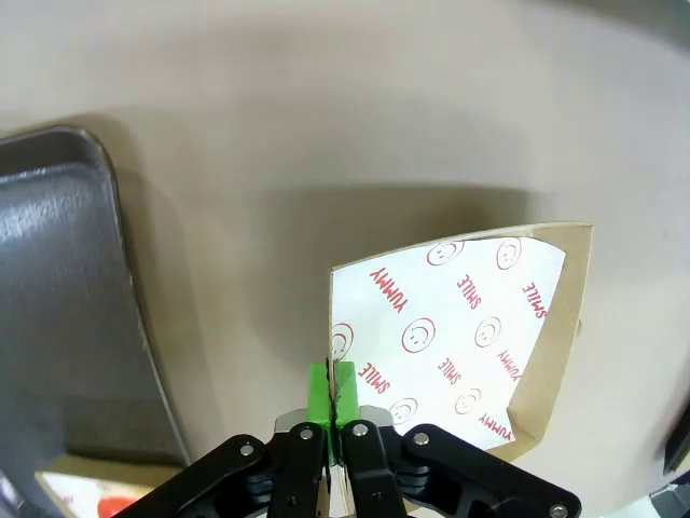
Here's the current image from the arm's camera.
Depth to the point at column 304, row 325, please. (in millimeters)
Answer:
In this image, the depth of the point at column 304, row 325 is roughly 203 millimeters.
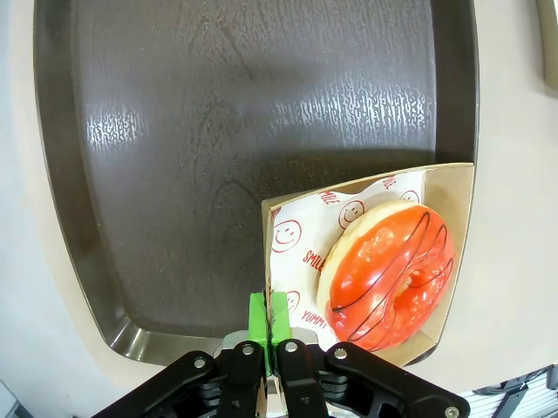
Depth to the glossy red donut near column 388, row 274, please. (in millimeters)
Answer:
In this image, the depth of the glossy red donut near column 388, row 274 is roughly 150 millimeters.
